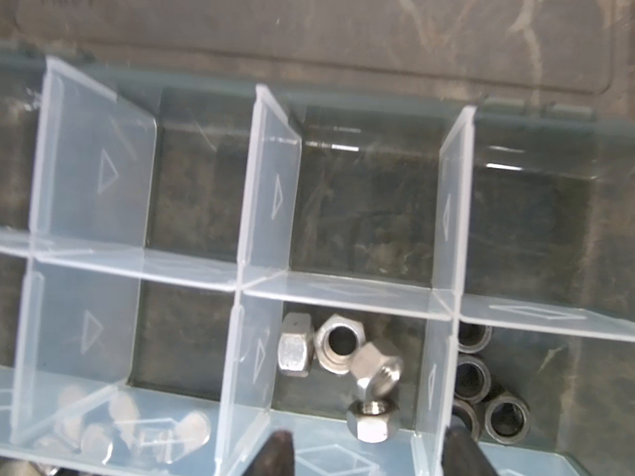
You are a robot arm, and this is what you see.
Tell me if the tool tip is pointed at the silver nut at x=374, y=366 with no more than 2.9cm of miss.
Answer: yes
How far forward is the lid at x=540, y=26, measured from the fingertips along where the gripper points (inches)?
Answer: 5.1in
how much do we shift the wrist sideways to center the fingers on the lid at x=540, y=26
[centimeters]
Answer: right by 8.1cm
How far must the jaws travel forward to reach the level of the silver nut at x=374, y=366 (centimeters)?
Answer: 4.9cm
